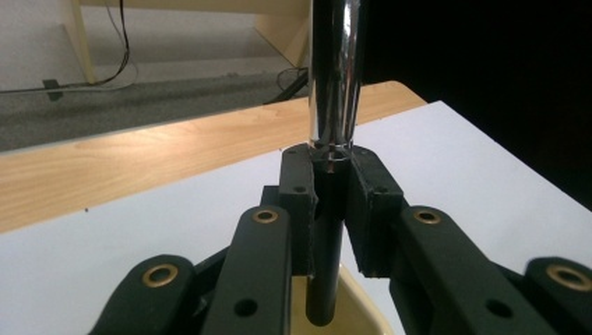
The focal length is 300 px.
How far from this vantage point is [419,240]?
6.4 cm

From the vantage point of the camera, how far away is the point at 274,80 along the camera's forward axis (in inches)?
76.19

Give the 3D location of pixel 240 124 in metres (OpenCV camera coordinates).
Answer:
(-0.074, -0.057, 0.406)

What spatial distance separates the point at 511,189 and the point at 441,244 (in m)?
0.488

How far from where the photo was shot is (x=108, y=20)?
1826 millimetres

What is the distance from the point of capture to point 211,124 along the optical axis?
0.389 m

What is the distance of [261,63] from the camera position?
2032 millimetres

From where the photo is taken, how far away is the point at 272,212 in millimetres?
73

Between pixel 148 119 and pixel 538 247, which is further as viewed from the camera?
pixel 148 119

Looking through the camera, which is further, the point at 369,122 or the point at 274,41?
the point at 274,41

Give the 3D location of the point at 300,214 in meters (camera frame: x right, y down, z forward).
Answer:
(0.001, 0.012, 0.078)

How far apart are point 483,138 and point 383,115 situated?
7.32 inches

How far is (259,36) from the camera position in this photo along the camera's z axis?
2288 mm

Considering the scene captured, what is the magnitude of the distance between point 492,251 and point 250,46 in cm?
210.9

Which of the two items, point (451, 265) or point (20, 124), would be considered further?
point (20, 124)

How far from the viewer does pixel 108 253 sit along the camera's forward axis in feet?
0.747

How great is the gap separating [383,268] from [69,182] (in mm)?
306

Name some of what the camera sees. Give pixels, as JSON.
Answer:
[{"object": "chrome shaft", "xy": [335, 84]}]
